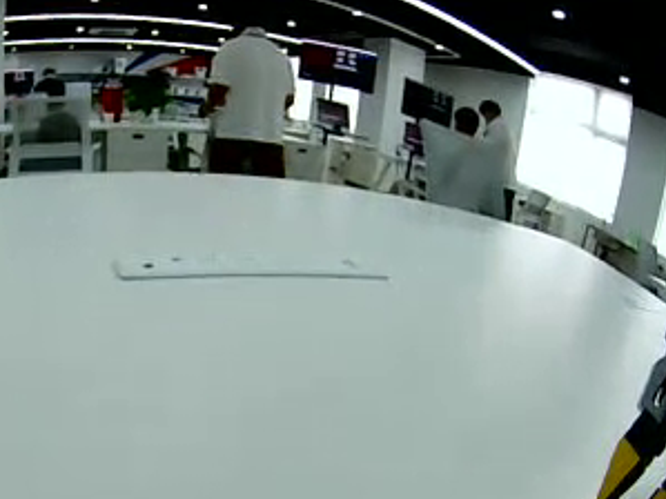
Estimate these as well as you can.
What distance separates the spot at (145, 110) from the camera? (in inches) roughly 130.1 inches
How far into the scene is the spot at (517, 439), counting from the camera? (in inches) roughly 11.4 inches
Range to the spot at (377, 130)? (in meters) roughly 6.484 meters
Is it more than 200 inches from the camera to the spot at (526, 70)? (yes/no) yes
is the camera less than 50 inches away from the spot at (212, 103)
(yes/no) no
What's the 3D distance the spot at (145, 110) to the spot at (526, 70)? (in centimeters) roughly 517.5 centimeters
